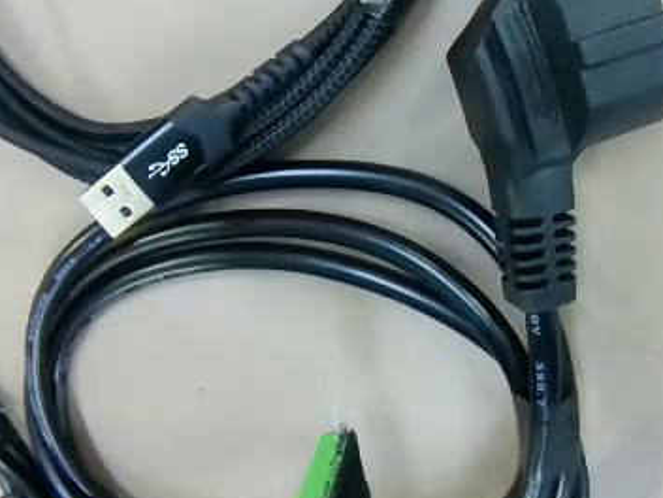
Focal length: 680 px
closer to camera: point (277, 148) or point (571, 46)?

point (571, 46)

Could you work out the distance between point (164, 415) and point (40, 472)? I need it in metres. Digits only.

0.06

Roughly how much farther back than point (373, 87) is point (164, 415)? I need it in metres. Digits only.

0.05

Depth of point (40, 472) from the viewer? I need it in metres. Digits only.

0.21

So how far away from us is point (289, 257) in this picture? I need it in metres. Digits only.

0.16

Give the depth of point (375, 461) relative to the camera. I need it in metres. Digits only.

0.18

